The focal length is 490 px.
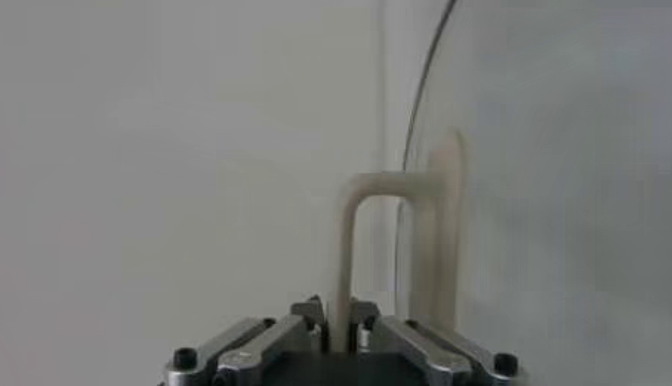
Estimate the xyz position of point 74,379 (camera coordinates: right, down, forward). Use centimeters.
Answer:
(-29.3, 20.9, 53.1)

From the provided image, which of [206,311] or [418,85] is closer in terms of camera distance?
[418,85]

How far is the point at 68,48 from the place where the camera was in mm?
502

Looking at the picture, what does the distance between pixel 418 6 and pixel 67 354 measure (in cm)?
52.2

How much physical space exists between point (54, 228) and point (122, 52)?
20.5cm

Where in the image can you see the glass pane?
(609, 164)

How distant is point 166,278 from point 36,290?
0.140 m

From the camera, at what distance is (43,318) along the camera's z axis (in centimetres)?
52.1

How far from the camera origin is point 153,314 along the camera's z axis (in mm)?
542

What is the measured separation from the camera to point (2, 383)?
518 millimetres

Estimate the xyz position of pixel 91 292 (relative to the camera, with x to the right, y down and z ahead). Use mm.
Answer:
(-273, 110, 528)

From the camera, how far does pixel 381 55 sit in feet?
1.833

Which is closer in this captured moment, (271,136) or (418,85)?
(418,85)

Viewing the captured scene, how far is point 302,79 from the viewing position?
552 millimetres

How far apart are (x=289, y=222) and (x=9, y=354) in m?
0.340

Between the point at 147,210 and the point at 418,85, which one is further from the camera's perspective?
the point at 147,210

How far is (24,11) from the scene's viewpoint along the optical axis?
1.610 ft

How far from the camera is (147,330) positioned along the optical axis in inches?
21.35
